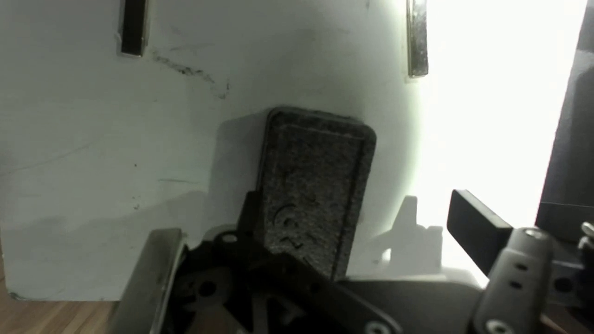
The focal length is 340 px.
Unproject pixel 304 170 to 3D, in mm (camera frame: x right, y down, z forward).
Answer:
(4, 2, 173)

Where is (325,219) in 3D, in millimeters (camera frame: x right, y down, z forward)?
(15, 27, 178)

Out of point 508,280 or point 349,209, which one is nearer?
point 508,280

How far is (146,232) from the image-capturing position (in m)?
0.18

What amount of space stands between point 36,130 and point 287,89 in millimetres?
127

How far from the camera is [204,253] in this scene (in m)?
0.11

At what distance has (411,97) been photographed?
0.18m

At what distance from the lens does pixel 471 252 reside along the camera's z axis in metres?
0.14

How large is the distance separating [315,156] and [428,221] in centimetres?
8.0

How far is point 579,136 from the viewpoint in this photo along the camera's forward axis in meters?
0.24

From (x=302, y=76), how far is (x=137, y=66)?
0.270 feet

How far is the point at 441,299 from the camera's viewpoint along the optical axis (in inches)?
3.47

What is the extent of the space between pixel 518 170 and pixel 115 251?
229 mm

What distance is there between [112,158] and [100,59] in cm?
4.9

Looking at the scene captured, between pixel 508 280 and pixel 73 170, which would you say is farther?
pixel 73 170

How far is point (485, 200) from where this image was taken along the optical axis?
7.74 inches

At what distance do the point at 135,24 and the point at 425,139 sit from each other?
16.0cm

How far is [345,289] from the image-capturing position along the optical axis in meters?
0.08

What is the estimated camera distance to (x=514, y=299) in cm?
7.8

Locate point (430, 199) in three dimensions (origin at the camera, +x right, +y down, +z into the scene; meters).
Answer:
(0.077, 0.019, 0.195)
